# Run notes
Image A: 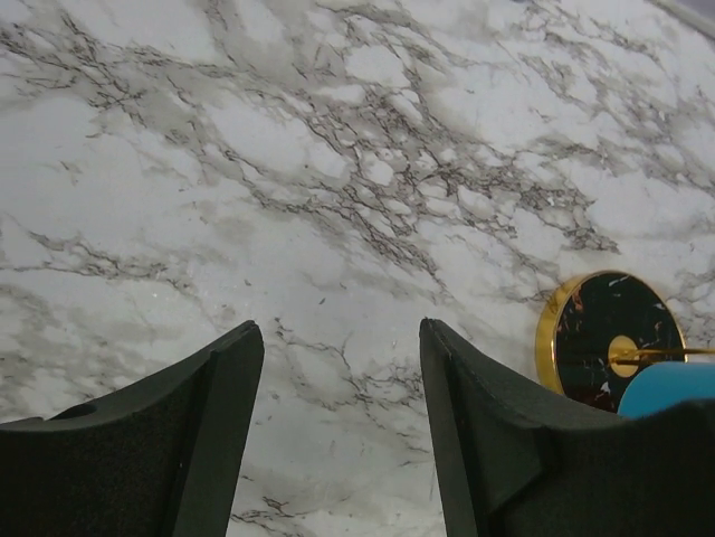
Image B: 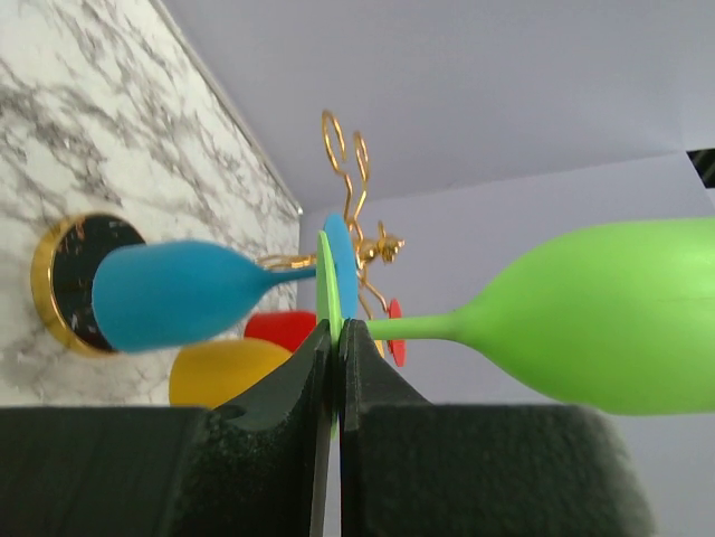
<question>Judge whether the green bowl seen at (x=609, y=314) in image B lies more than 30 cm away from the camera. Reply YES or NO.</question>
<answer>NO</answer>
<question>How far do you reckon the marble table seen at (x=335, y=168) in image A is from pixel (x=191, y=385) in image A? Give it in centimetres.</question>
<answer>27.8 cm</answer>
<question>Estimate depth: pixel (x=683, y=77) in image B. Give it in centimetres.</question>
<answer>79.7 cm from the camera.</answer>
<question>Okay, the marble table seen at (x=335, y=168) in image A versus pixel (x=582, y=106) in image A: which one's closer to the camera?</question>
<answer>The marble table seen at (x=335, y=168) in image A, I think.</answer>
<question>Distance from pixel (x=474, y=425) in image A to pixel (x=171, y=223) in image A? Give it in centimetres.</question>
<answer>Just about 27.2 cm.</answer>
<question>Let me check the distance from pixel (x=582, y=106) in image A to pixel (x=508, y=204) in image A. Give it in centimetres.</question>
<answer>Roughly 15.3 cm in a straight line.</answer>
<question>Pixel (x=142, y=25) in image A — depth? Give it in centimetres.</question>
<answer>31.8 cm from the camera.</answer>
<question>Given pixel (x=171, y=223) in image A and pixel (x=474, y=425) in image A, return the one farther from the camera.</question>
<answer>Pixel (x=171, y=223) in image A, it's more distant.</answer>
